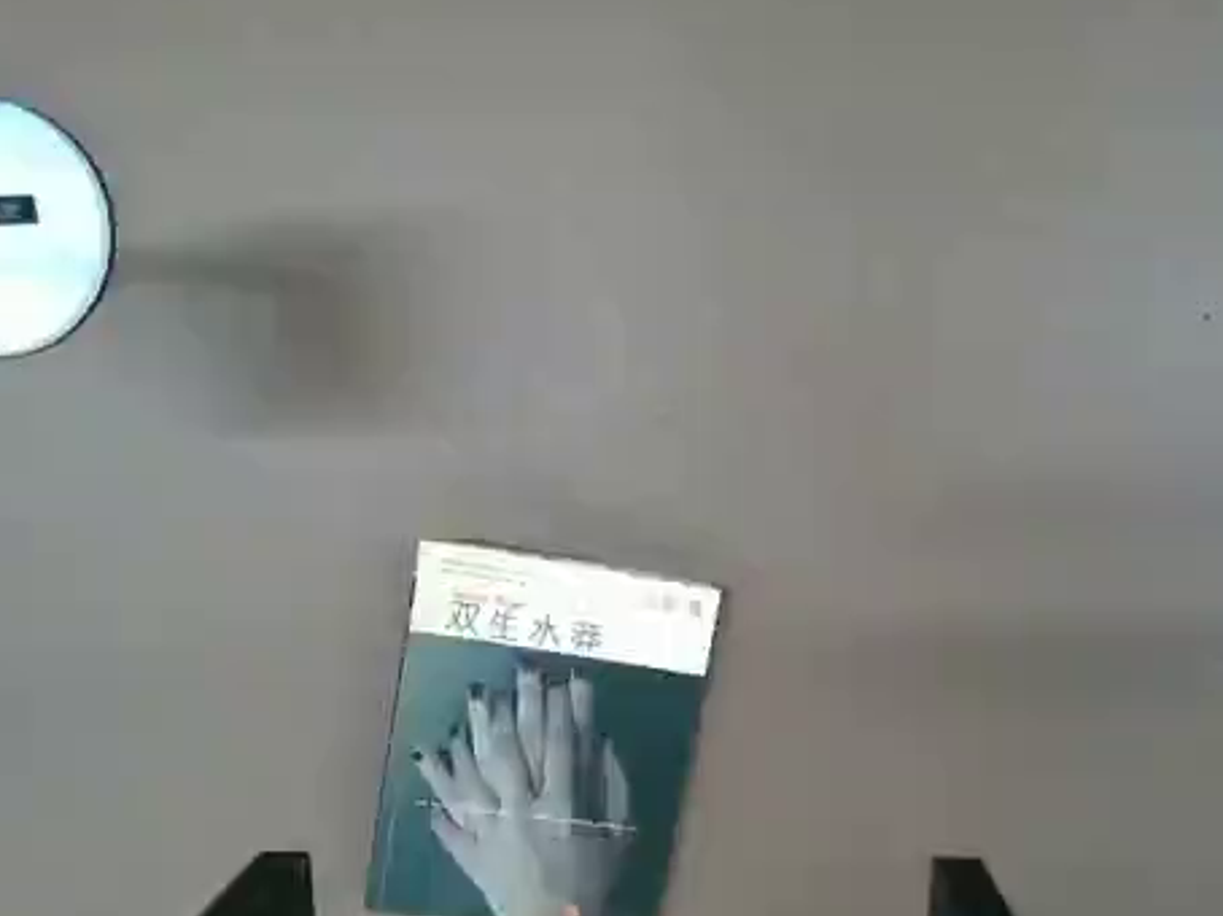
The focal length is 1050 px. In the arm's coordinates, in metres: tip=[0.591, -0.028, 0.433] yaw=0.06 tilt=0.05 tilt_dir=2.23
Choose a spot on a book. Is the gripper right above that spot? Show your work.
Book: pixel (556, 672)
Spot straight below the gripper: (704, 556)
Error right in the image ≈ -0.081 m
Error up in the image ≈ -0.061 m
Image right, in the arm's axes = (cos(yaw), sin(yaw)) = (cos(0.06), sin(0.06)) = (0.998, 0.060)
Image up, in the arm's axes = (-sin(yaw), cos(yaw)) = (-0.060, 0.998)
Move = error right × image right + error up × image up = -0.081 × (0.998, 0.060) + (-0.061) × (-0.060, 0.998) = (-0.077, -0.066) m
New position = tip + move = (0.591, -0.028) + (-0.077, -0.066) = (0.514, -0.094) m
Distance to move = √((-0.077)² + (-0.066)²) = 0.101 m
Lined up (within 0.02 m)? 0.101 ≥ 0.02, so no
